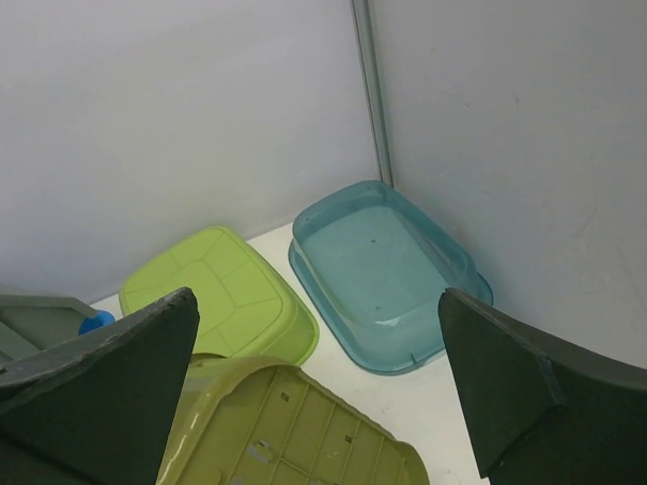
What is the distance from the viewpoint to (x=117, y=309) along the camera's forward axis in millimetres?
813

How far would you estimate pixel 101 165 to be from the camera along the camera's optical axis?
69.2 cm

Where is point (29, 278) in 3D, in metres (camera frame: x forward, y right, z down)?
(0.774, -0.554, 0.068)

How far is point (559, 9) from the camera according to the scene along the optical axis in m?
0.326

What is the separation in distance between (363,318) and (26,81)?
1.919 ft

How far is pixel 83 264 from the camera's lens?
793mm

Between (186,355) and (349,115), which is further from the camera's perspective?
(349,115)

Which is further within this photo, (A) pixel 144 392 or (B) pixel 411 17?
(B) pixel 411 17

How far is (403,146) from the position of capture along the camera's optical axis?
0.757m

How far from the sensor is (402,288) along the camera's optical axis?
0.617 metres

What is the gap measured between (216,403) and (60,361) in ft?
0.724

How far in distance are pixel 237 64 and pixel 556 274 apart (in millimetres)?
552

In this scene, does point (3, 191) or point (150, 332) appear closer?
point (150, 332)

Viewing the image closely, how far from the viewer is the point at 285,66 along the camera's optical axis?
69.5cm

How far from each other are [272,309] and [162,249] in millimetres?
337

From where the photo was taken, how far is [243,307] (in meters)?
0.635

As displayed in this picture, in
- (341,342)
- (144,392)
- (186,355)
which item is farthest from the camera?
(341,342)

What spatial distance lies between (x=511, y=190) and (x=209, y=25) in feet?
1.612

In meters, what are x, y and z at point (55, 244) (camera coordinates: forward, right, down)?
(0.750, -0.489, 0.003)

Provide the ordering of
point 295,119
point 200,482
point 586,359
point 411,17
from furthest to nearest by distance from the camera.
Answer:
point 295,119
point 411,17
point 200,482
point 586,359

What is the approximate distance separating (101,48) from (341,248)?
47.4cm

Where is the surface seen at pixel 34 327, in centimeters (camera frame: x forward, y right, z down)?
(50.6, -35.6, 10.5)

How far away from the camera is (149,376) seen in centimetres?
10.7
